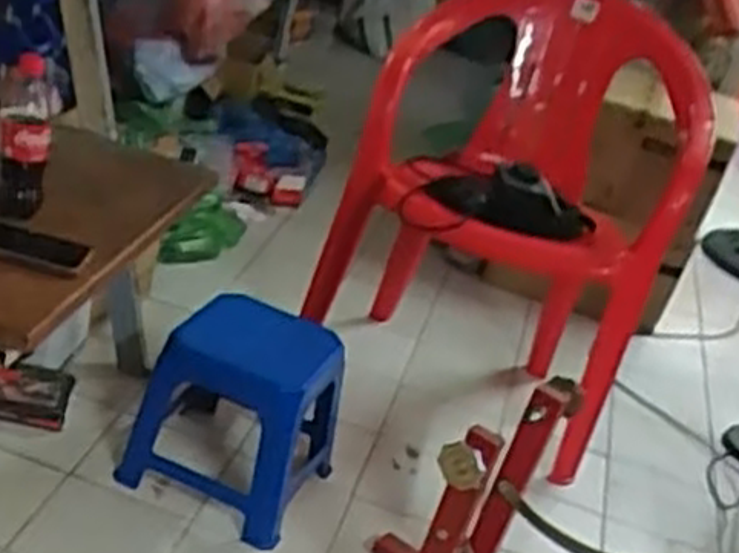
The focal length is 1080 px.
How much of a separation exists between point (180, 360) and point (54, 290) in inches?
12.68

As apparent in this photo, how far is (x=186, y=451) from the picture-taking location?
161.4 centimetres

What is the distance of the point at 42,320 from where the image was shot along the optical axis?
3.517ft

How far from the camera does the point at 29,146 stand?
3.977ft

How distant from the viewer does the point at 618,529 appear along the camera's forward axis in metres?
1.747

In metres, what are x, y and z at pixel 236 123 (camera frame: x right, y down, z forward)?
(-0.286, -0.319, 2.338)

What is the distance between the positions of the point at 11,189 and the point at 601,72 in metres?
1.010

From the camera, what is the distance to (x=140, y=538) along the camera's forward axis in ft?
4.641

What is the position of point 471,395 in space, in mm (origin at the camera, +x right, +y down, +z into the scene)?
(182, 221, 1997)

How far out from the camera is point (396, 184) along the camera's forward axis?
5.552 ft

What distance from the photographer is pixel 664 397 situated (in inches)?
83.06

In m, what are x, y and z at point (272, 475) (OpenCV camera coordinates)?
(-0.133, 0.273, 1.455)

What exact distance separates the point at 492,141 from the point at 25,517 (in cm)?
100.8

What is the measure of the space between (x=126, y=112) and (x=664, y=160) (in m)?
1.045

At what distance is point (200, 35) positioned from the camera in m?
2.296

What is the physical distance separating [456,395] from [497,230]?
44.0 centimetres

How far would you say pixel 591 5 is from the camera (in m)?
1.864
